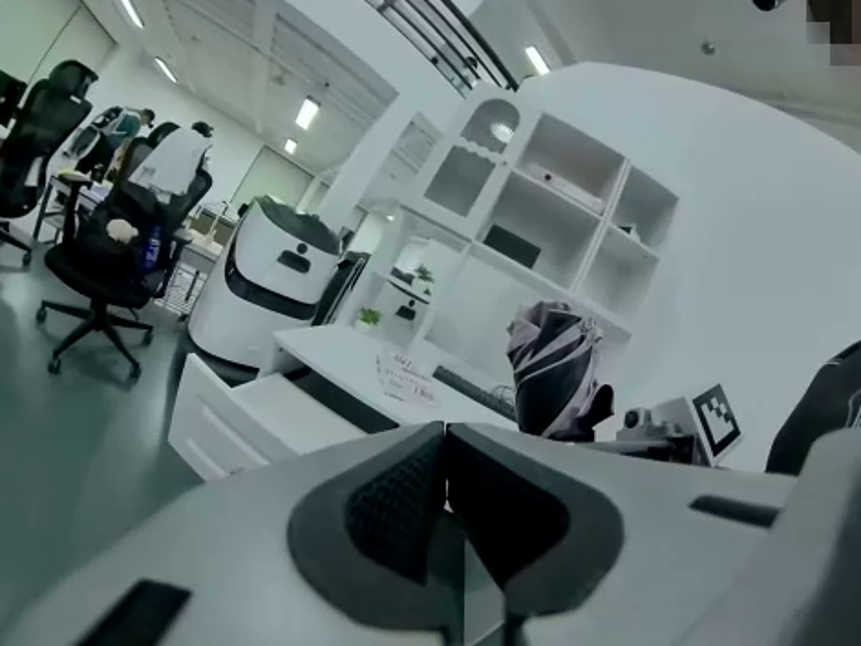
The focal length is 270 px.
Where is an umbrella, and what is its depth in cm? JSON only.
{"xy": [558, 363], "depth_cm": 20.7}
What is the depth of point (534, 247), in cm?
96.3
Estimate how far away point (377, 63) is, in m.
1.827
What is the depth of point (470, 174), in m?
0.961
